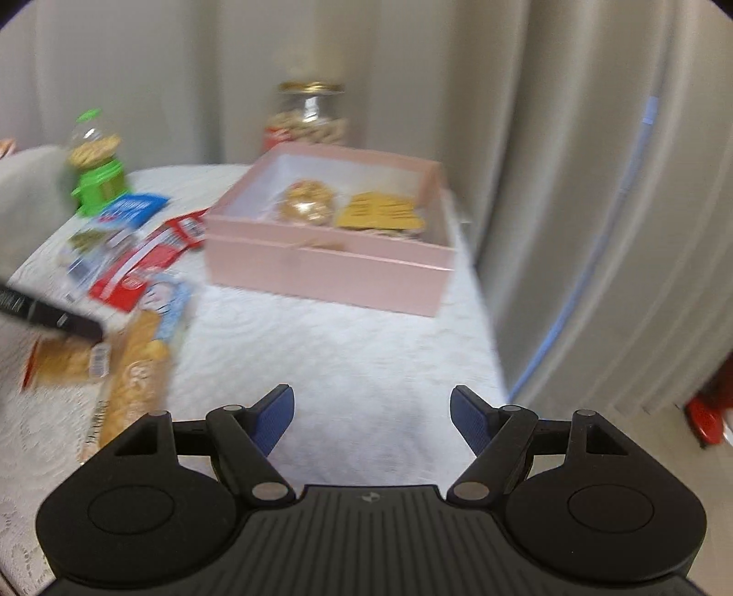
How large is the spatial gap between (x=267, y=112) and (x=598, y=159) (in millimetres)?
496

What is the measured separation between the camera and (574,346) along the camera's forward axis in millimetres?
616

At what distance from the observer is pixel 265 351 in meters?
0.242

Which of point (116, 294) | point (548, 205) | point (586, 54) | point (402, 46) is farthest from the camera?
point (548, 205)

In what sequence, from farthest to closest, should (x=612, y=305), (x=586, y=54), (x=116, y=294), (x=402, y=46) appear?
(x=612, y=305), (x=402, y=46), (x=586, y=54), (x=116, y=294)

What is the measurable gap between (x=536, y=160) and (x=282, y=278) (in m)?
0.363

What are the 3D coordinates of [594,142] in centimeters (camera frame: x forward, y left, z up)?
(36.7, -31.2, 23.2)

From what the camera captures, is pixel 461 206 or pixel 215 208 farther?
pixel 461 206

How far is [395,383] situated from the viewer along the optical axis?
0.235m

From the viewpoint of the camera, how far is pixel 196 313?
25.9cm

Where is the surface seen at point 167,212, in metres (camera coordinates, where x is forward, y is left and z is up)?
(0.367, 0.258, 0.120)

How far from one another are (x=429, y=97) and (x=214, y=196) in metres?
0.337

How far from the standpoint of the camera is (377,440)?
0.658 feet

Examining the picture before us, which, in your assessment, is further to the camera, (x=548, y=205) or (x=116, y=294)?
(x=548, y=205)

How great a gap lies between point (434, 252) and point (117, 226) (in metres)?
0.353

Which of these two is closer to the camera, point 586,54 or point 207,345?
point 207,345

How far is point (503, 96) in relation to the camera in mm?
354

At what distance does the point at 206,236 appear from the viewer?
0.835 feet

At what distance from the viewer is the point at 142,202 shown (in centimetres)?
35.4

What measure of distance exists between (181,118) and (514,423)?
612mm

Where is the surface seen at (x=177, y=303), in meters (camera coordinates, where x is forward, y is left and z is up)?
(0.234, 0.149, 0.003)

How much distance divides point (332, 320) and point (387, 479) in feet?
0.441

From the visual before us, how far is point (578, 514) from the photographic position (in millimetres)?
45
